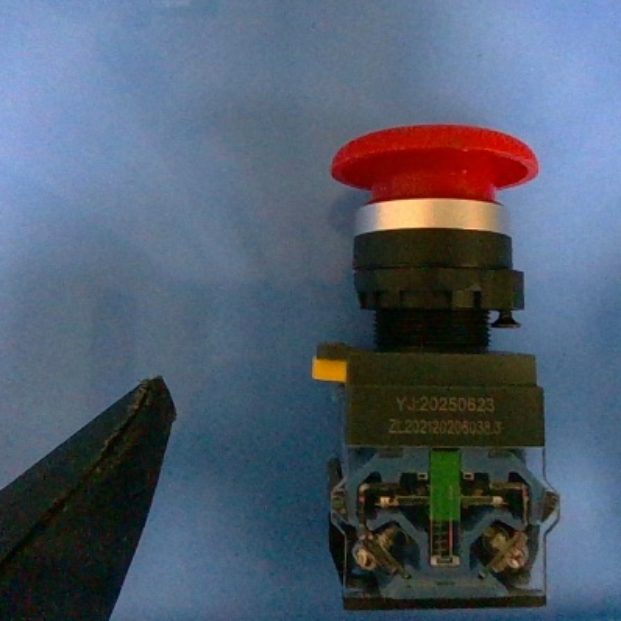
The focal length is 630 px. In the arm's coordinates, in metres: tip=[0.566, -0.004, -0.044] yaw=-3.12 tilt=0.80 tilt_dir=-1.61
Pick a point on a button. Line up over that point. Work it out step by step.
Button: pixel (439, 278)
Going straight down, the gripper lands at: (411, 386)
Gap right in the picture ≈ 0.004 m
Gap up in the picture ≈ 0.018 m
Picture right, in the arm's axes = (cos(yaw), sin(yaw)) = (cos(-3.12), sin(-3.12)) = (-1.000, -0.022)
Picture up, in the arm's axes = (-sin(yaw), cos(yaw)) = (0.022, -1.000)
Move = gap right * picture right + gap up * picture up = 0.004 * (-1.000, -0.022) + 0.018 * (0.022, -1.000) = (-0.004, -0.018) m
Target = tip + move = (0.566, -0.004) + (-0.004, -0.018) = (0.562, -0.022) m
Length of the move = sqrt((-0.004)^2 + (-0.018)^2) = 0.018 m
Lined up to begin with (within 0.02 m)? 0.018 < 0.02, so yes
